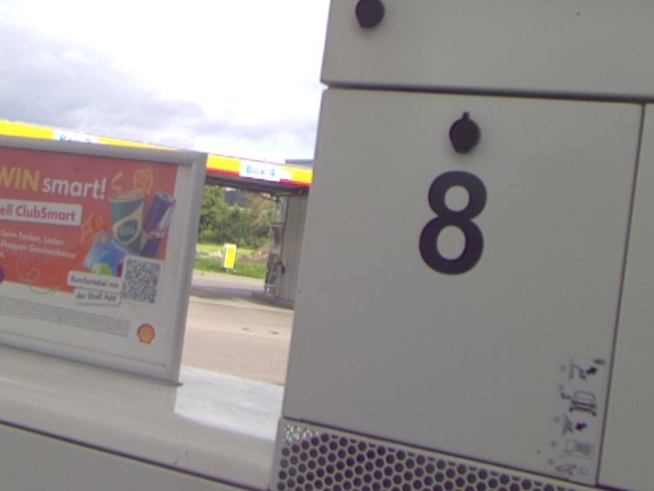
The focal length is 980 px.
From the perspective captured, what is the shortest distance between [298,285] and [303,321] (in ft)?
14.7

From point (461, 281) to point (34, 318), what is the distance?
43.1 ft

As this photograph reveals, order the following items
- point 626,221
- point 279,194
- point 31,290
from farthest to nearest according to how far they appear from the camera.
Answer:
point 279,194
point 626,221
point 31,290

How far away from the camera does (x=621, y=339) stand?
28.5 metres

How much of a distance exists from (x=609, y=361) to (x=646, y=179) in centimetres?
448

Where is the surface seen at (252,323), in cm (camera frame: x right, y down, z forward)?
(-171, 169, 2216)

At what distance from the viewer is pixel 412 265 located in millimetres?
27628

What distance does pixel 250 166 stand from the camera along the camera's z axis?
2563cm

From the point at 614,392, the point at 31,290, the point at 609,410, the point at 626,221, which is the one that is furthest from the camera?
the point at 626,221

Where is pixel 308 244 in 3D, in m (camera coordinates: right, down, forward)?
(-0.58, -0.01, 28.32)

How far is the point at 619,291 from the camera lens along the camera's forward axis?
28734 millimetres

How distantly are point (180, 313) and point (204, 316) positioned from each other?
0.56m

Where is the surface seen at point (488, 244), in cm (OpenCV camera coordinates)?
(505, -4, 3237)

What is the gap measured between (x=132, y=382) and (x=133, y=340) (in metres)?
4.34

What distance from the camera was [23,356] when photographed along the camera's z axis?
477 inches

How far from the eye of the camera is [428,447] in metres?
9.33

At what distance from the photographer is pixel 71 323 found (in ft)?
53.7

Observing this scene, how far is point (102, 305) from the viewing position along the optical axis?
20700 mm

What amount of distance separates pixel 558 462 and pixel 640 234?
1982 centimetres

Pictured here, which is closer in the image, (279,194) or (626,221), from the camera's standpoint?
(626,221)

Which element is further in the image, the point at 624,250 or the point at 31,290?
the point at 624,250

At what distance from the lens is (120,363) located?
12932 mm
